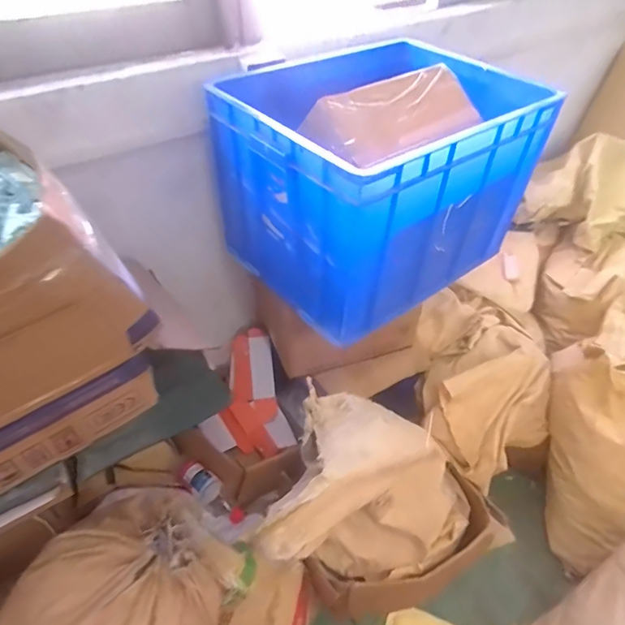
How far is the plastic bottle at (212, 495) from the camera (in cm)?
110.3
